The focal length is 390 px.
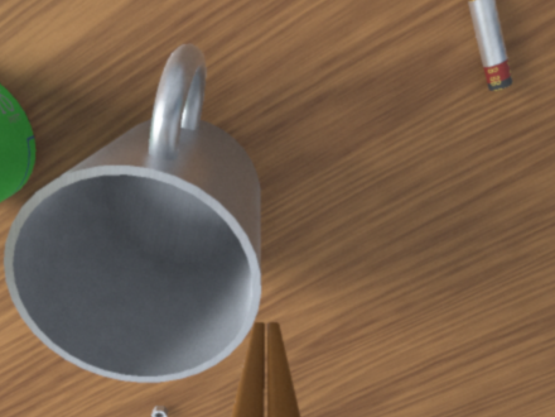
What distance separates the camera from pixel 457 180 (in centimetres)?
22.5

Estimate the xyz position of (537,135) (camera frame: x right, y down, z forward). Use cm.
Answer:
(14.0, -3.9, 21.7)

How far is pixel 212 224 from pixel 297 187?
0.052 meters

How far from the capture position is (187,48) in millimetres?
137

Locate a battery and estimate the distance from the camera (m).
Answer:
(491, 41), 0.188 m

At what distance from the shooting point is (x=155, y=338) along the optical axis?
174mm

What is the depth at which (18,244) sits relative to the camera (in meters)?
0.132

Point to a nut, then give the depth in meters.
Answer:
[159,413], 0.285 meters

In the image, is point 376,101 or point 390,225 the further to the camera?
point 390,225

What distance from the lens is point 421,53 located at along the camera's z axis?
0.198 meters

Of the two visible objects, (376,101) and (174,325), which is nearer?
(174,325)

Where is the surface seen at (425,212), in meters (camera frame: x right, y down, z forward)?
(0.086, 0.003, 0.232)

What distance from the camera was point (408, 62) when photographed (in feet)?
0.654

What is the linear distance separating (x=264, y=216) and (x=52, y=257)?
0.363ft

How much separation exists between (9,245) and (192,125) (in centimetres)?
8.8

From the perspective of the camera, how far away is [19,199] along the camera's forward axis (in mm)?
218

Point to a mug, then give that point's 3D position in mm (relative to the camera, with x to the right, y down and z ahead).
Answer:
(145, 244), at (-77, 21, 228)

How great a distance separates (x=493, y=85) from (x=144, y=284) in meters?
0.203

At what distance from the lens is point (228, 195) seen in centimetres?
14.0

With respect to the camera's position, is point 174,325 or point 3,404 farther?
point 3,404
